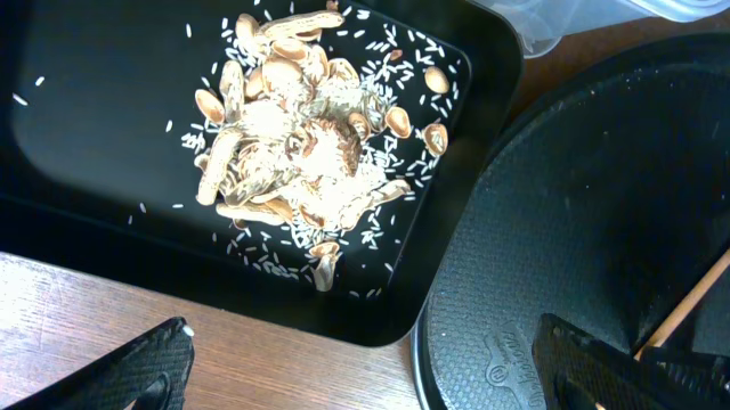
Question: How far does the shallow black tray near <104, 171> sit to either side of the jaws? No need to be exact. Answer "absent" if you can't see it.
Answer: left 15 centimetres

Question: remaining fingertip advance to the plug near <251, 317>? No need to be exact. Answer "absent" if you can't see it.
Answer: absent

